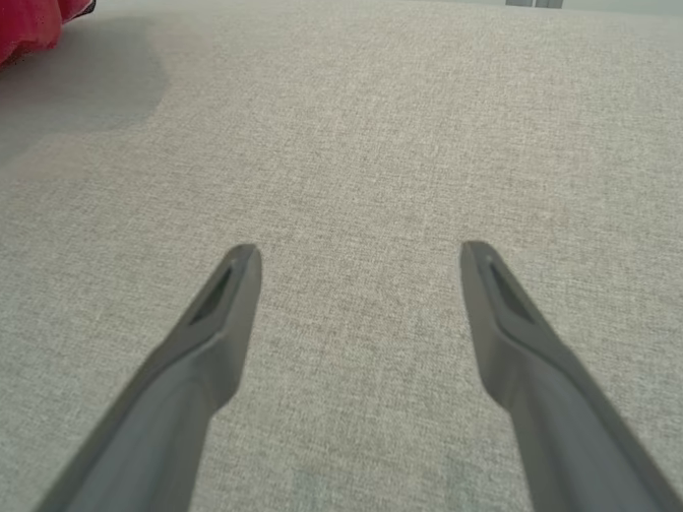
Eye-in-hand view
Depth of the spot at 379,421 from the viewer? Depth: 17.5 cm.
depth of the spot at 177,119 I'd say 29.3 cm.
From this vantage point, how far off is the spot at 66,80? The camera is 34.0 cm from the spot at 66,80.
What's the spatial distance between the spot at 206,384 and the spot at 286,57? Just about 29.7 cm.
